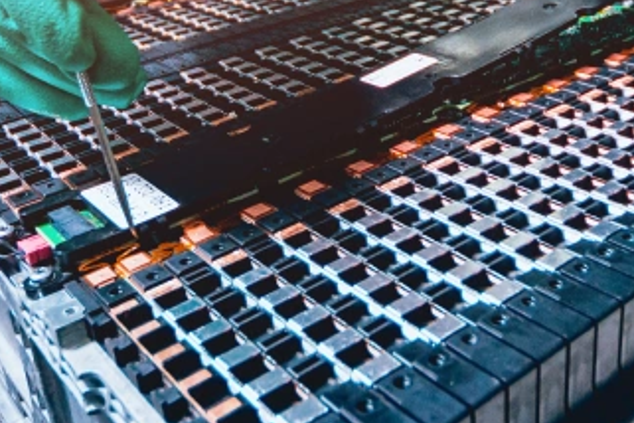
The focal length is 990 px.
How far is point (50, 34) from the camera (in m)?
0.412
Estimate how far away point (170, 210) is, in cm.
36.5
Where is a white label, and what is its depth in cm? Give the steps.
Position in the image: (137, 200)
Endpoints: (81, 196), (178, 204)
Size in the image = sqrt((178 - 81)**2 + (204 - 196)**2) = 97 px
Real size ~ 3.7 cm
Depth = focal length * real size / size in the image = 990 * 3.7 / 97 = 37.8 cm
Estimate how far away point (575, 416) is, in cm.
32.7
